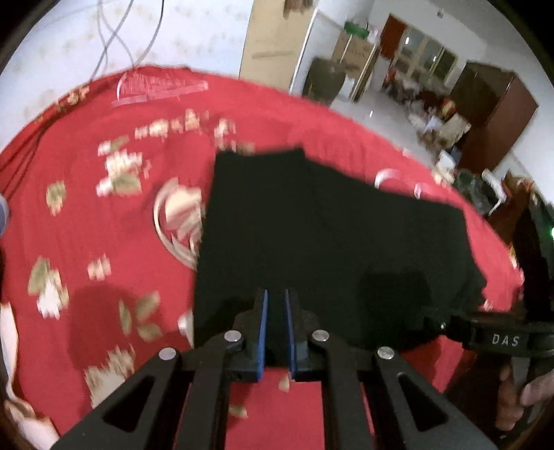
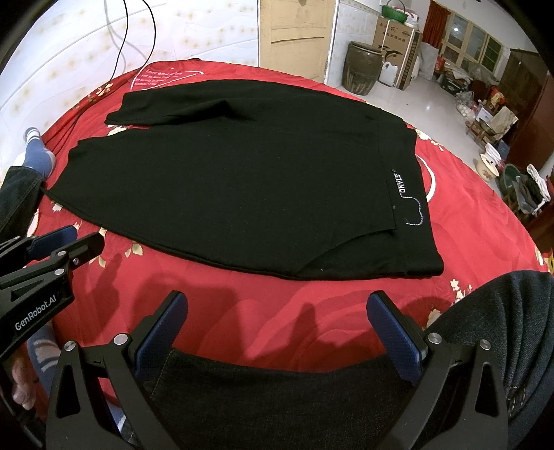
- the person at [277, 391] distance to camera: 5 inches.
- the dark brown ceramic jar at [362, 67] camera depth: 51 inches.
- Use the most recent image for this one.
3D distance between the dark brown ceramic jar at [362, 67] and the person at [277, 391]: 81 inches.
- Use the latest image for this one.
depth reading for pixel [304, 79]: 16 inches.
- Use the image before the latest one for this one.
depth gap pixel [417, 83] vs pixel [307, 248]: 102 inches.
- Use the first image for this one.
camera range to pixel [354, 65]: 71 inches.
